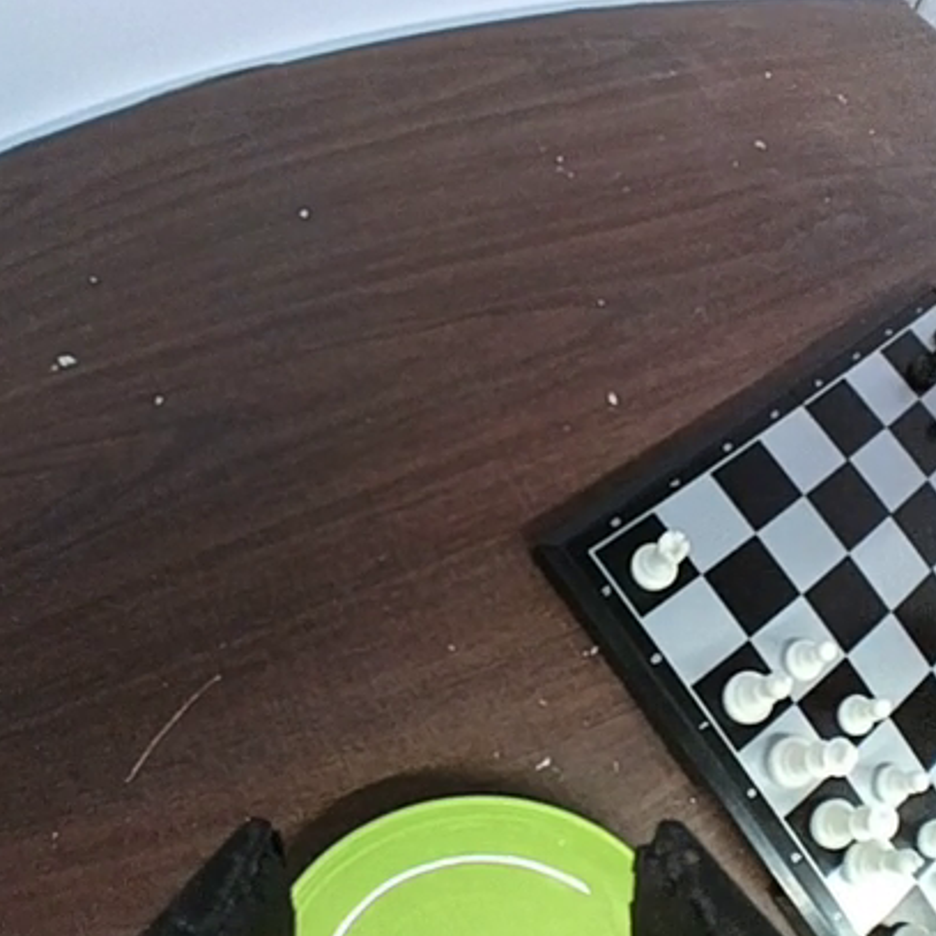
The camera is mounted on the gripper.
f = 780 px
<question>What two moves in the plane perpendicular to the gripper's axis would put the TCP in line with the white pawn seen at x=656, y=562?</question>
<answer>7.3 cm to the right, 6.6 cm down</answer>
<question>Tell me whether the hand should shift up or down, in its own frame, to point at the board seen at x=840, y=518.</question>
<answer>down</answer>
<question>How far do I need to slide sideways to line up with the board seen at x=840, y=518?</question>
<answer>16.1 cm to the right</answer>
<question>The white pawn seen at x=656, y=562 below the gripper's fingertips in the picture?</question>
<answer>no</answer>
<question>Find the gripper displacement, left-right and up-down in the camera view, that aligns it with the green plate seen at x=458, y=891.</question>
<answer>0.1 cm to the left, 15.0 cm down</answer>
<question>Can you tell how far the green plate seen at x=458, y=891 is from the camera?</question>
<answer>24.1 cm</answer>
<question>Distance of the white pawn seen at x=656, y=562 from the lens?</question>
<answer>28.3 cm</answer>
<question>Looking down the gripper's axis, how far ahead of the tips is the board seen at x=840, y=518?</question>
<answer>20.4 cm</answer>
